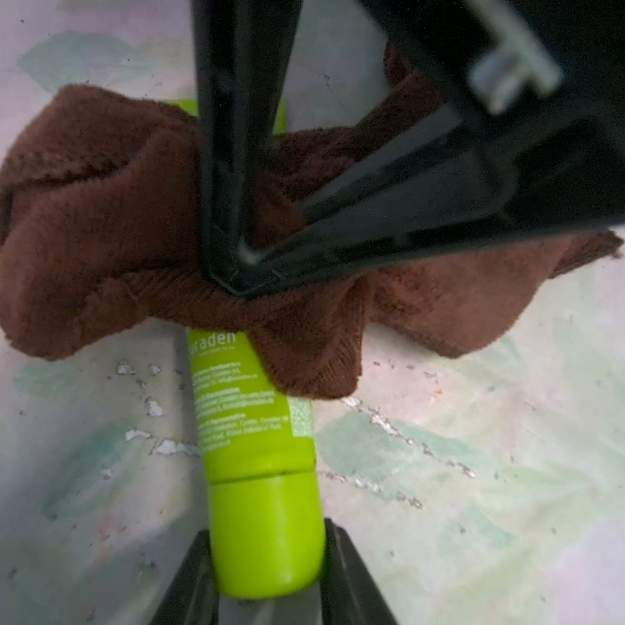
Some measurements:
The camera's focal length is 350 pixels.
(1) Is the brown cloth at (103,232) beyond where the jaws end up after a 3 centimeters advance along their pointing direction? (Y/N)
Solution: N
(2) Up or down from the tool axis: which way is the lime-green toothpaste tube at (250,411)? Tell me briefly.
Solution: It's up.
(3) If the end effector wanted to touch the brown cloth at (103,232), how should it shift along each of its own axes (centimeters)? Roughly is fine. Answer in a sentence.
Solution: It's 3 centimeters to the left, 7 centimeters up and 1 centimeter forward.
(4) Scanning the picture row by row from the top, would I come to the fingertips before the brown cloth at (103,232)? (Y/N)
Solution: N.
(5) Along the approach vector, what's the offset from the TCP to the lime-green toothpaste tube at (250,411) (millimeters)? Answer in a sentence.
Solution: Only counting the approach direction, the lime-green toothpaste tube at (250,411) is forward of the fingertip plane by 6 millimeters.
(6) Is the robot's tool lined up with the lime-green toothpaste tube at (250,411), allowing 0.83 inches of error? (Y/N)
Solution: N
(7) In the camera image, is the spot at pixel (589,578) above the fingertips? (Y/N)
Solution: N.
